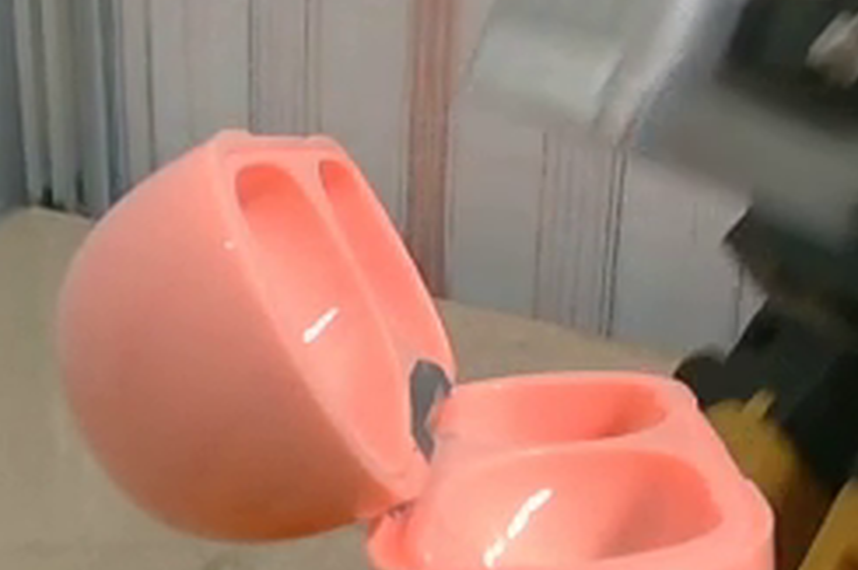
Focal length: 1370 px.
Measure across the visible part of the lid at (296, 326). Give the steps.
True size ≈ 2.2 cm
Endpoints: (86, 436), (411, 266)
Size in the image = sqrt((411 - 86)^2 + (436 - 266)^2) = 367 px
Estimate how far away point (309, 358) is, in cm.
6.9
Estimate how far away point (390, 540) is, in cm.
7.0
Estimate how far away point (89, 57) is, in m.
0.854
